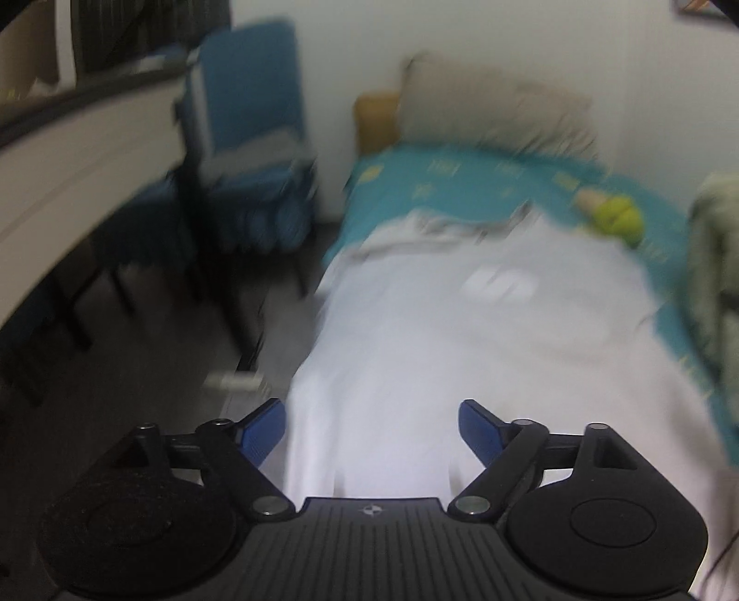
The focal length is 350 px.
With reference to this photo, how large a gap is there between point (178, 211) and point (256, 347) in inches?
18.81

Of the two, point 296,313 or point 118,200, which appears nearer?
point 118,200

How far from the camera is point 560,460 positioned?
86 mm

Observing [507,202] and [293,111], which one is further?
[293,111]

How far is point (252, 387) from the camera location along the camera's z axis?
823 mm

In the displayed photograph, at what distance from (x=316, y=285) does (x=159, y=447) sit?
110.5cm

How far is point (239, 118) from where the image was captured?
40.33 inches

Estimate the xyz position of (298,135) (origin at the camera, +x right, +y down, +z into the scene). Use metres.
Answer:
(-0.275, -0.683, 1.103)

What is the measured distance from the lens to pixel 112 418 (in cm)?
78.9

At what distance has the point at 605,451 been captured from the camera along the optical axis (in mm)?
78

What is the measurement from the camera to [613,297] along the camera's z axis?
41.0 centimetres

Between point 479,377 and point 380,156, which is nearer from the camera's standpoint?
point 479,377

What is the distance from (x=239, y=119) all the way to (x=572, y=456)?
134.3cm

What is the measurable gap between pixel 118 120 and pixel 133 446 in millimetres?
507

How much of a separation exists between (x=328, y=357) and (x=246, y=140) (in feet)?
3.519

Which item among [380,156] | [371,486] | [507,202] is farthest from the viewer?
[380,156]

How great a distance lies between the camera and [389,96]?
995 mm

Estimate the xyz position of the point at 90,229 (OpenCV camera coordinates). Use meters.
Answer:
(-0.377, -0.125, 0.328)

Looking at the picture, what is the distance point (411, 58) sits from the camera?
3.060 ft

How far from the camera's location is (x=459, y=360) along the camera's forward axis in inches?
14.22

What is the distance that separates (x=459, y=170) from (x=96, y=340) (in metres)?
1.431

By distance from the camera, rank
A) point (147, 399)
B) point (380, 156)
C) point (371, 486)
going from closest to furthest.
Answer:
point (371, 486)
point (147, 399)
point (380, 156)

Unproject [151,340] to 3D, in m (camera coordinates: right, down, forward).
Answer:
(-0.779, 0.064, 1.024)
